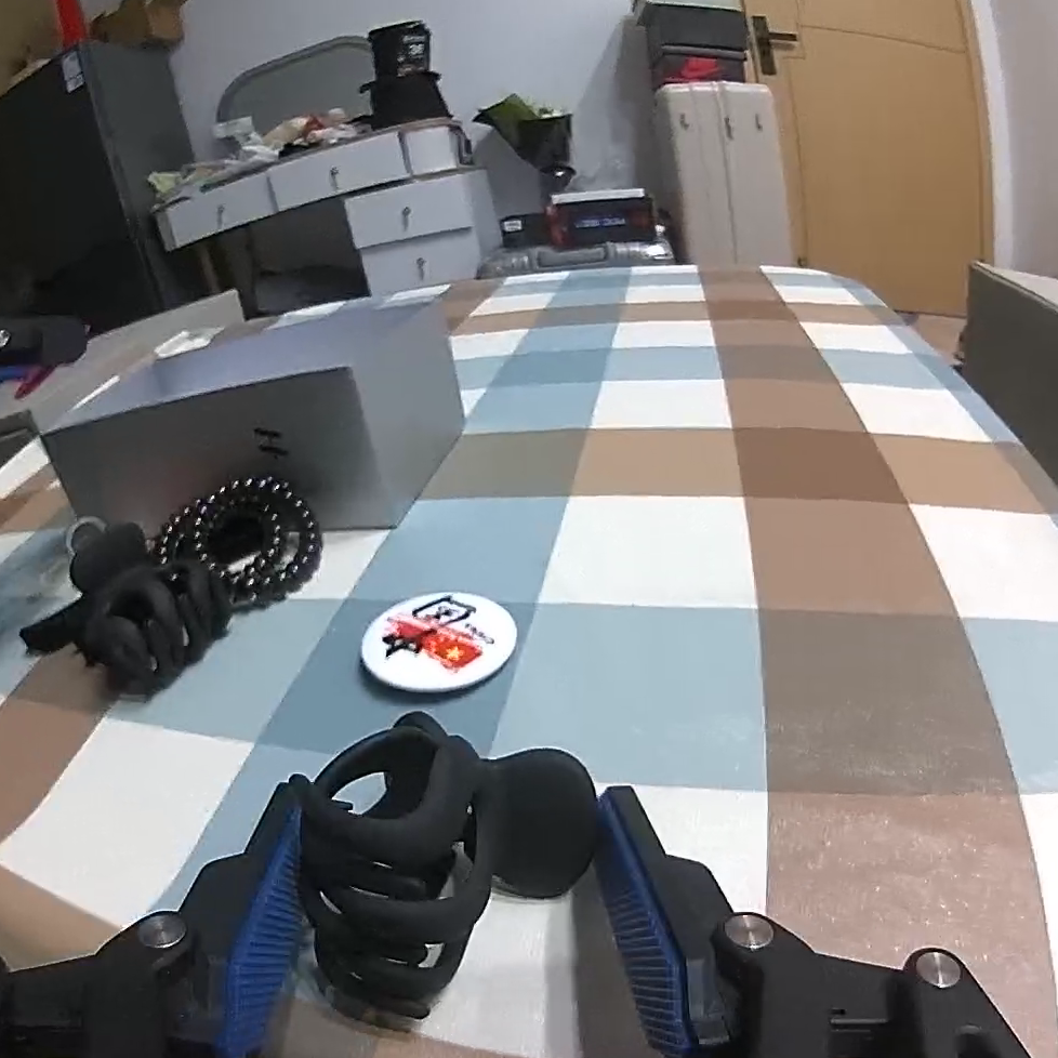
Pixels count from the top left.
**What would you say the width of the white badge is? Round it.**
Around 4 centimeters

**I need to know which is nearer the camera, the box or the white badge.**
The white badge

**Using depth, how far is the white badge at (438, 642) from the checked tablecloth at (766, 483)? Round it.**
Around 14 centimeters

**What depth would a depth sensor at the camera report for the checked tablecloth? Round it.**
Around 22 centimeters

